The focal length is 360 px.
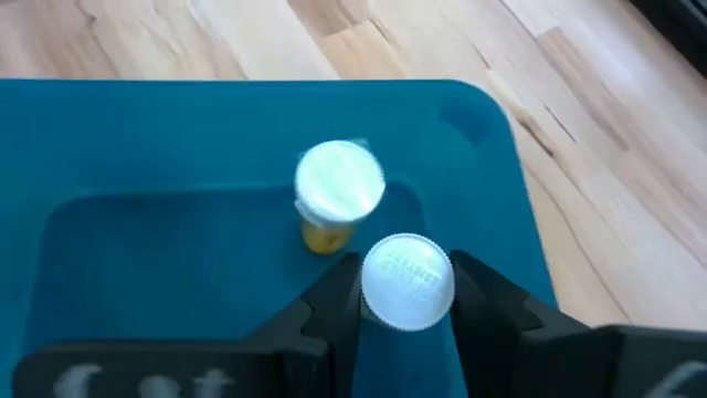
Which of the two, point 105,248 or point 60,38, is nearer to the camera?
point 105,248

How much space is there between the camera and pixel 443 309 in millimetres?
96

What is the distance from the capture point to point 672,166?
8.74 inches

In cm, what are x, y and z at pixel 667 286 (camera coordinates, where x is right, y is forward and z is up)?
(17.1, 19.4, -4.7)

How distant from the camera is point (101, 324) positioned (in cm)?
14.1

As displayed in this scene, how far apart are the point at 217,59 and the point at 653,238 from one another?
0.862 ft

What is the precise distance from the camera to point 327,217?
10.9cm

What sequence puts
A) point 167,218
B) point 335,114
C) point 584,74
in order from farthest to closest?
1. point 584,74
2. point 167,218
3. point 335,114

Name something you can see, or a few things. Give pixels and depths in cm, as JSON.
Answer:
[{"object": "white-capped bottle", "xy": [408, 281], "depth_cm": 9.9}]

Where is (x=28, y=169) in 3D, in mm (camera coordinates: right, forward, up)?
(-120, 131, 11)

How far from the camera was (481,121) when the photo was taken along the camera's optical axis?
12.6 centimetres

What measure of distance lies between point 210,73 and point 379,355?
0.533ft

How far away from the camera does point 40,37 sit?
17.6 cm

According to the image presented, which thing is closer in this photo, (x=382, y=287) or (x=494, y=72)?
(x=382, y=287)

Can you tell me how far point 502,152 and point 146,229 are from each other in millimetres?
148

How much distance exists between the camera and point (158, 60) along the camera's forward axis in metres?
0.184

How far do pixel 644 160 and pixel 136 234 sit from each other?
0.284m

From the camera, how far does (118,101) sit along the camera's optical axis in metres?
0.114
